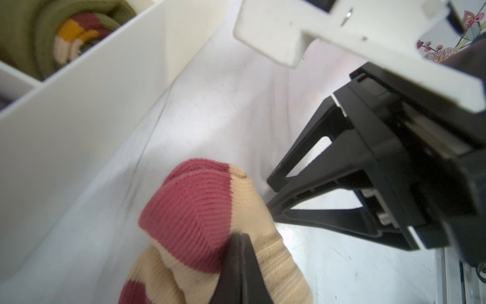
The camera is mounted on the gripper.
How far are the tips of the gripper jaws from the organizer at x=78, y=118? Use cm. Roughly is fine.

The organizer at x=78, y=118 is 10 cm away.

